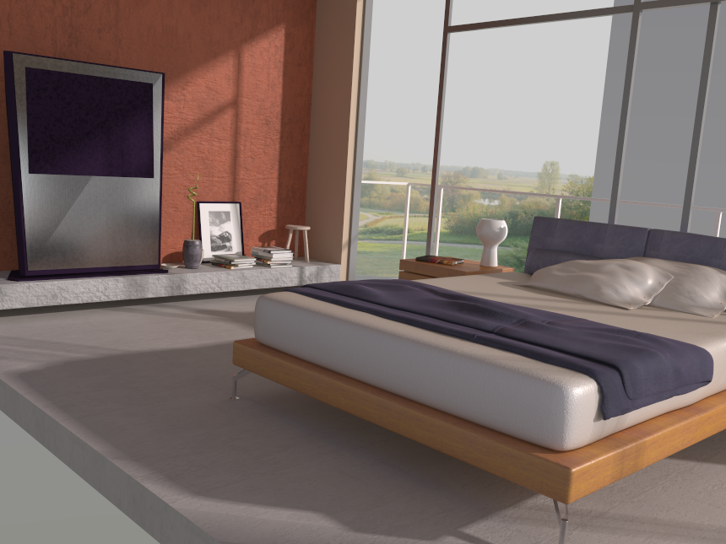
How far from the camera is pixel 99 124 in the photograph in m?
5.57

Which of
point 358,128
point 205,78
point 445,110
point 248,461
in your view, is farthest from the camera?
point 445,110

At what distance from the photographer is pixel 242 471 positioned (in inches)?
117

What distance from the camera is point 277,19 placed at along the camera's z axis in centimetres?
702

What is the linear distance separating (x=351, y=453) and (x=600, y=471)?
1098 mm

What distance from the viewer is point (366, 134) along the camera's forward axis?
23.8 m

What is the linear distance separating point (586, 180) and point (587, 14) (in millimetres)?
19920

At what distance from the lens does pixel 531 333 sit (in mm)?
3062

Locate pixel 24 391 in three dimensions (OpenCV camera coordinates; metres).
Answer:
(-1.71, 0.61, 3.74)

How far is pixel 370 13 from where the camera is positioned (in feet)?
22.9

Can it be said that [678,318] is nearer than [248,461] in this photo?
No

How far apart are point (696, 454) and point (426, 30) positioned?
21626 mm

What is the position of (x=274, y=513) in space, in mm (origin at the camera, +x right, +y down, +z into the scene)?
(-313, 857, 2634)

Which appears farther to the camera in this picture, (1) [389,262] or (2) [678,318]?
(1) [389,262]

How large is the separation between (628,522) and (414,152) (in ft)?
71.4

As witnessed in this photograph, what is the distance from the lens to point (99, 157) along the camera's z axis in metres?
5.59

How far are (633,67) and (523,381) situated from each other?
3338 mm

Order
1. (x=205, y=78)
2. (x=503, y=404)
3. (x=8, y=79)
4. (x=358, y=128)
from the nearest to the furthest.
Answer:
(x=503, y=404) → (x=8, y=79) → (x=205, y=78) → (x=358, y=128)

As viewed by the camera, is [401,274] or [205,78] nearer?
[401,274]

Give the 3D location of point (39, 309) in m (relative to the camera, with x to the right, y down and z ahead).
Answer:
(-2.46, 0.28, 5.66)

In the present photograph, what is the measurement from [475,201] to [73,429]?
859 inches

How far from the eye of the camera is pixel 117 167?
224 inches

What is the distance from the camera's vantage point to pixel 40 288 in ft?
17.4
